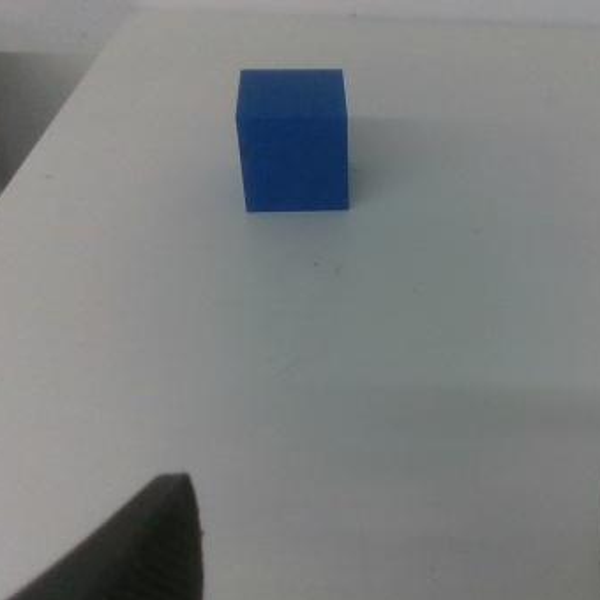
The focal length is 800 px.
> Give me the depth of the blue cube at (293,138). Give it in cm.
approx. 37 centimeters
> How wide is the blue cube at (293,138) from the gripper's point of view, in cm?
approx. 5 centimeters
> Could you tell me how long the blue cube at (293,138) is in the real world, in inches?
approx. 3 inches
